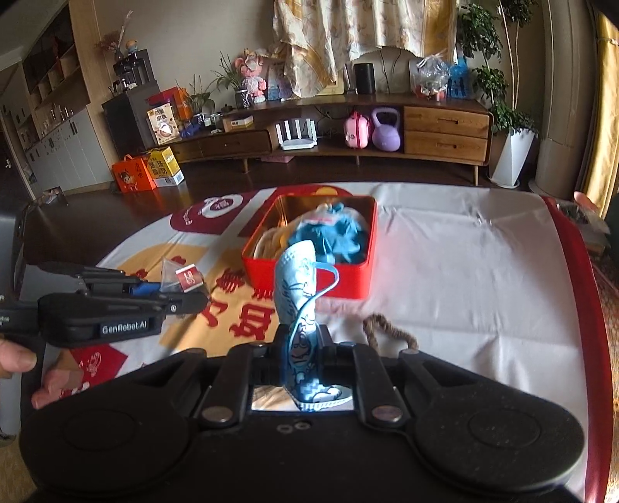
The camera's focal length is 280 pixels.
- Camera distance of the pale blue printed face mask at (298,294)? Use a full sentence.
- The z-distance from the camera to the pale blue printed face mask at (298,294) is 13 centimeters.
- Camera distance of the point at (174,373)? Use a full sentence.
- The z-distance from the camera to the point at (174,373) is 7 centimeters.
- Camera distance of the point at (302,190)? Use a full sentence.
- The z-distance from the camera to the point at (302,190) is 66 centimeters.
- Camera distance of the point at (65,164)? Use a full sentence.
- The z-distance from the camera to the point at (65,164) is 258 centimeters.
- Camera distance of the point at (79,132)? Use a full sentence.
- The z-distance from the camera to the point at (79,132) is 216 centimeters.
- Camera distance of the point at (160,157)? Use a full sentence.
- The z-distance from the camera to the point at (160,157) is 195 centimeters.
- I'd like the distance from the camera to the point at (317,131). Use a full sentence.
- The distance between the lens and the point at (317,131) is 188 centimeters.
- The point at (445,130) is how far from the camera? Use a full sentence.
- Relative to the camera, the point at (445,130) sits at a depth of 134 centimeters.
